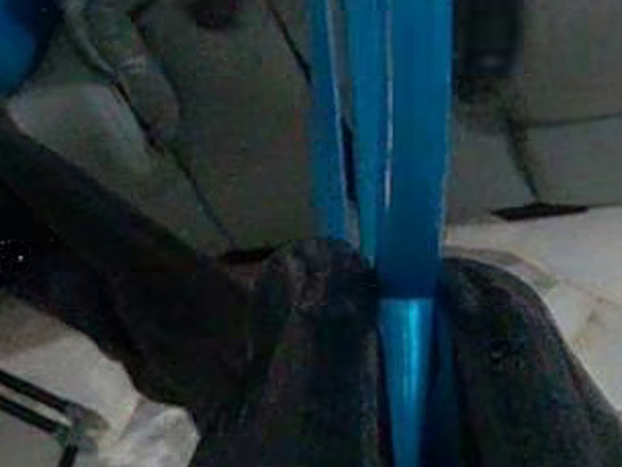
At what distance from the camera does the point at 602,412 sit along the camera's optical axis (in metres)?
0.069

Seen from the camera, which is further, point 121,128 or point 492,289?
point 121,128

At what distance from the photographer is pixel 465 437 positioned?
0.066m

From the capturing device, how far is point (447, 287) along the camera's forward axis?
80 mm

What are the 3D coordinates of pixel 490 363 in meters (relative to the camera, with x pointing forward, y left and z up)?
(0.070, -0.015, -0.011)

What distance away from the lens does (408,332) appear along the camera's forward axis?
78mm

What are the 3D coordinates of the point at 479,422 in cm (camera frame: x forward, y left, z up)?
(6.6, -1.4, -1.5)

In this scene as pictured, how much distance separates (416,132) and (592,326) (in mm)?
931

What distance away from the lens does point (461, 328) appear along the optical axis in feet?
0.243

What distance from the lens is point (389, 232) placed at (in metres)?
0.079

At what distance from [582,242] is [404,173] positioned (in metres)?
0.998

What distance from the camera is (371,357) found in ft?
0.235

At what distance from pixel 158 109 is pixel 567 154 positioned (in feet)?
1.555

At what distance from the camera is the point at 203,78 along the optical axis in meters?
0.943

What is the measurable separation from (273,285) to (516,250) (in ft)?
3.277

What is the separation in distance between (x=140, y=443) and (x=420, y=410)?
107.6cm

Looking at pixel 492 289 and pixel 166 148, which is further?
pixel 166 148

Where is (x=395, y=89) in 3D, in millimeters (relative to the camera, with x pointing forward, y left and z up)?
(75, -8, 13)

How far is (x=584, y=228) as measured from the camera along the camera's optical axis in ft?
3.382
